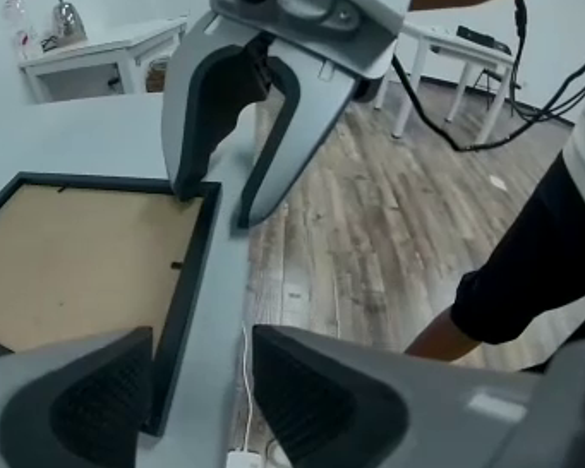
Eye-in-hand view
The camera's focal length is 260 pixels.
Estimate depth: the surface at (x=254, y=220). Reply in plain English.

The range from the camera to the surface at (x=254, y=220) is 0.14 m.

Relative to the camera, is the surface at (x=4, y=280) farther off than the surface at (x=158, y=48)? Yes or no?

No.

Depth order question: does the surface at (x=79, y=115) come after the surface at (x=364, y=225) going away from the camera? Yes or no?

No.

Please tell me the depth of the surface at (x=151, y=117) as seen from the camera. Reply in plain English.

Along the camera's viewing axis, the surface at (x=151, y=117) is 0.25 m out.

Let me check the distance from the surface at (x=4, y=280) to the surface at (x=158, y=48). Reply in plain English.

Going straight from the surface at (x=4, y=280) to the surface at (x=158, y=48) covers 1.30 m.

